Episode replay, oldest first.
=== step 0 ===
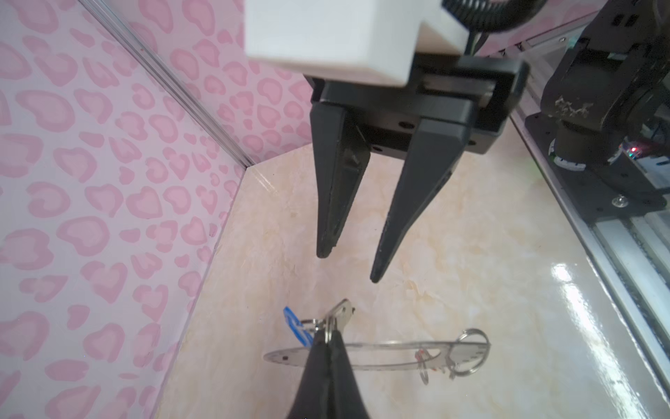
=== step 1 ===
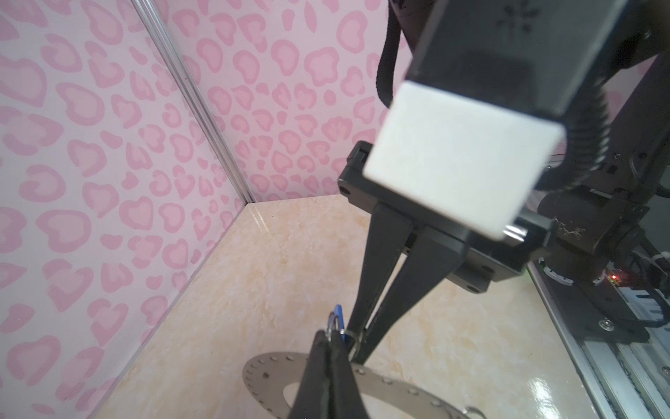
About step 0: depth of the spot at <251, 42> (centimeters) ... 5.1
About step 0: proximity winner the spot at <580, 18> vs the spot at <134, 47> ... spot at <580, 18>
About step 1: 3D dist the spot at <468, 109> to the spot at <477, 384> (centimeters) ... 37.4
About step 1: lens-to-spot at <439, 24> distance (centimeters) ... 4.5
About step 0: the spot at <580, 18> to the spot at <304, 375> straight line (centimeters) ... 76.9
